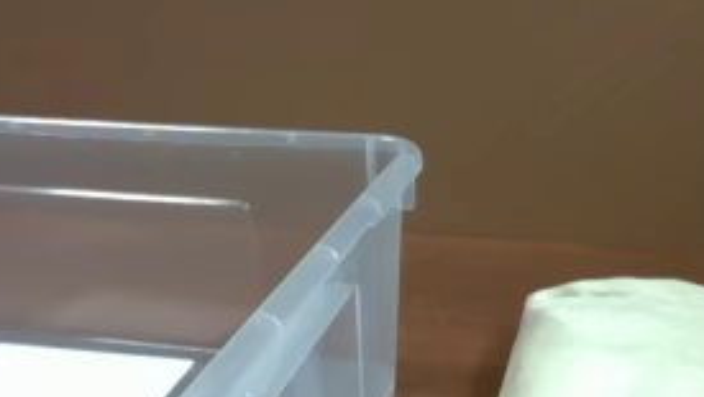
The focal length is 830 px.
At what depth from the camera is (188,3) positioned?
639 mm

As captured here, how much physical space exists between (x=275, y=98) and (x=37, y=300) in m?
0.218

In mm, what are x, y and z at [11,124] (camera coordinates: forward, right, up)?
(497, -179, 39)

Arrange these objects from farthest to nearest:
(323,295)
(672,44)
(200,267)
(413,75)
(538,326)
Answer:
1. (413,75)
2. (672,44)
3. (200,267)
4. (538,326)
5. (323,295)

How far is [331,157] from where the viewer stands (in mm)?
440

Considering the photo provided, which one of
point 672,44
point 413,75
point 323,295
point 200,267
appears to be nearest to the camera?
point 323,295

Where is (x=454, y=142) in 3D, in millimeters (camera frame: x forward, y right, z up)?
(617, 77, 42)

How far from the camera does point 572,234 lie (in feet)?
2.020

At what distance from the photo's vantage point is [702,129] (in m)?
0.558

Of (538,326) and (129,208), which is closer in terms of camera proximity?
(538,326)

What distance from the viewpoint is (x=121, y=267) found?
19.96 inches

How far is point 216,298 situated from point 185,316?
0.023 metres

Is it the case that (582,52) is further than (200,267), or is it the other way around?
(582,52)

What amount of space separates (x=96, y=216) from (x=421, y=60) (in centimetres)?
24.2

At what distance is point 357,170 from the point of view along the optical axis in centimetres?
43.7

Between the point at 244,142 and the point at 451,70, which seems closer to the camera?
the point at 244,142

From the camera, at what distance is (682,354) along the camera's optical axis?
36.0cm

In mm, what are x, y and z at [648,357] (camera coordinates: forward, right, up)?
(363, 136, -73)

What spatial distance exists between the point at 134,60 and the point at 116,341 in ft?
0.792

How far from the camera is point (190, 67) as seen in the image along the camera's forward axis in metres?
0.658

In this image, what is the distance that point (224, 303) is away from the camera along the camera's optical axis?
495mm

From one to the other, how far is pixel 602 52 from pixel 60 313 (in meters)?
0.382

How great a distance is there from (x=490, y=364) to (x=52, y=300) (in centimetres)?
26.0
